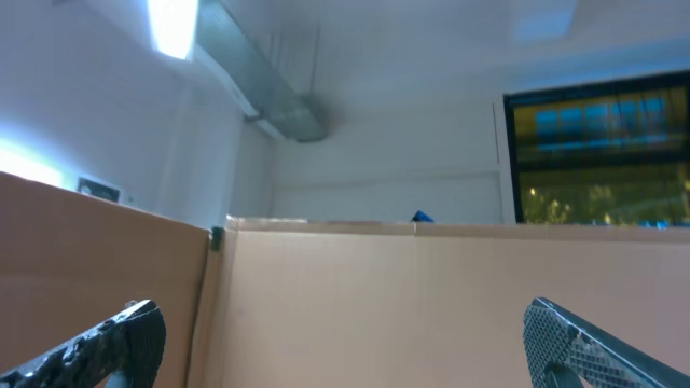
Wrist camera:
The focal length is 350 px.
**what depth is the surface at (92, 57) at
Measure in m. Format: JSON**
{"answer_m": 2.56}

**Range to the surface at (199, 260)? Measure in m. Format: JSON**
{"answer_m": 0.86}

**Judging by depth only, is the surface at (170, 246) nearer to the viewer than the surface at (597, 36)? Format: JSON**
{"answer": true}

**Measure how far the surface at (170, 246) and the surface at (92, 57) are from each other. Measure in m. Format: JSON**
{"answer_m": 2.59}

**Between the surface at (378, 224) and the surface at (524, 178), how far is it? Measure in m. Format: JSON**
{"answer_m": 2.77}

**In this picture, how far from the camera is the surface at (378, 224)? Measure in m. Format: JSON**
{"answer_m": 0.88}

